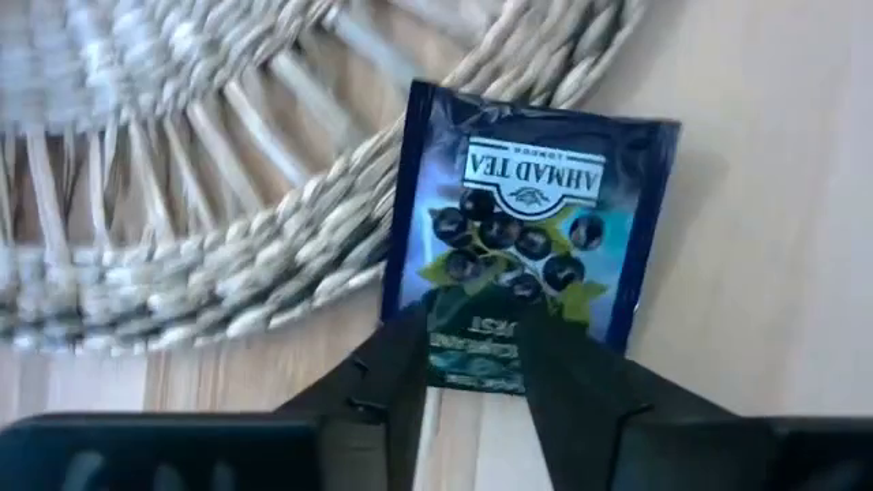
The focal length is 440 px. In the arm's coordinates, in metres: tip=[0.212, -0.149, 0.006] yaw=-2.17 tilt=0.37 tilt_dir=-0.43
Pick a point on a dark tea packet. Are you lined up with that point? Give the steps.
Dark tea packet: at (525, 233)
Spot straight below the gripper: (480, 326)
Error right in the image ≈ 0.011 m
Error up in the image ≈ 0.022 m
Image right, in the arm's axes = (cos(yaw), sin(yaw)) = (cos(-2.17), sin(-2.17)) = (-0.564, -0.826)
Image up, in the arm's axes = (-sin(yaw), cos(yaw)) = (0.826, -0.564)
Move = error right * image right + error up * image up = 0.011 * (-0.564, -0.826) + 0.022 * (0.826, -0.564) = (0.012, -0.021) m
Target = tip + move = (0.212, -0.149) + (0.012, -0.021) = (0.224, -0.170) m
Length of the move = sqrt(0.012^2 + (-0.021)^2) = 0.024 m
Lined up (within 0.02 m)? 0.024 >= 0.02, so no
